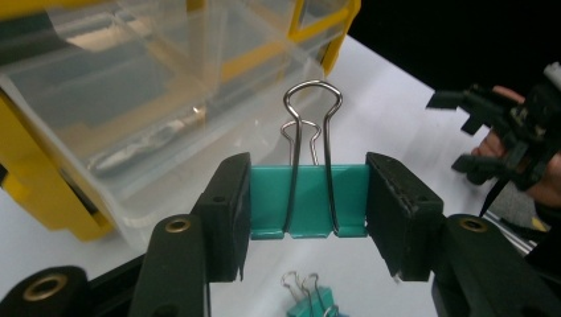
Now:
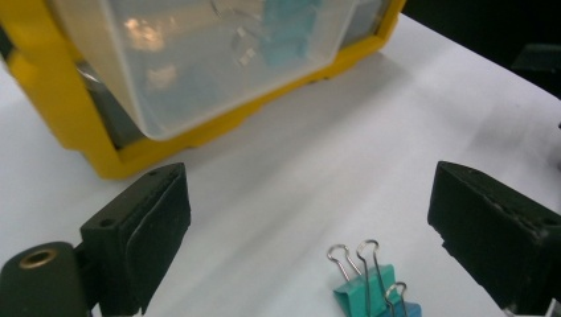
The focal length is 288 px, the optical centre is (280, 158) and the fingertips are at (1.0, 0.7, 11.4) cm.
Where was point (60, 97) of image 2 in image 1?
[48, 200]
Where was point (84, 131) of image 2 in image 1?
[68, 214]
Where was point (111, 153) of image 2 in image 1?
[90, 220]
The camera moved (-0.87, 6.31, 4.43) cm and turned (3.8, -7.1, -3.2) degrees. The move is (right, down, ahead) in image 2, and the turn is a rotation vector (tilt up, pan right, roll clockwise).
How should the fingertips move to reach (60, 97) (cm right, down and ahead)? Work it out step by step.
Same point in image 1: (48, 200)
Lens distortion: small
Without the rotation = (48, 200) rotated by (-3.8, 7.1, 3.2) degrees = (98, 204)
Disparity in y = 204 − 97 = 107 px
Pixels from centre = 204 − 158 = 46 px
Depth = (focal length × move down − pixels from centre × move ahead) ÷ disparity = (288 × 6.31 − 46 × 4.43) ÷ 107 = (1817.28 − 203.78) ÷ 107 = 1613.5 ÷ 107 = 15.1 cm
Right of the camera ≈ -11.7 cm
Down from the camera ≈ -3.3 cm
From the fingertips = (right, down, depth) − fingertips = (-11.7, -3.3, 15.1) − (1.0, 0.7, 11.4) = (-12.7, -4.0, 3.7) cm
If I closed now, would that point be between the fingertips? no
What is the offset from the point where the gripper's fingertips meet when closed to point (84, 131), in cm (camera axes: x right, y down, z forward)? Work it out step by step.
Same point in image 1: (68, 214)
Lens distortion: small
Without the rotation = (68, 214) rotated by (-3.8, 7.1, 3.2) degrees = (113, 219)
Disparity in y = 219 − 131 = 88 px
Pixels from centre = 219 − 158 = 61 px
Depth = (focal length × move down − pixels from centre × move ahead) ÷ disparity = (288 × 6.31 − 61 × 4.43) ÷ 88 = (1817.28 − 270.23) ÷ 88 = 1547.05 ÷ 88 = 17.6 cm
Right of the camera = (x − centre x) × depth ÷ focal length = (84 − 280) × 17.6 ÷ 288 = -12.0 cm
Down from the camera = (y − centre y) × depth ÷ focal length = (131 − 158) × 17.6 ÷ 288 = -1.7 cm
From the fingertips = (right, down, depth) − fingertips = (-12.0, -1.7, 17.6) − (1.0, 0.7, 11.4) = (-13.0, -2.4, 6.2) cm
If I closed now, would that point be between the fingertips? no
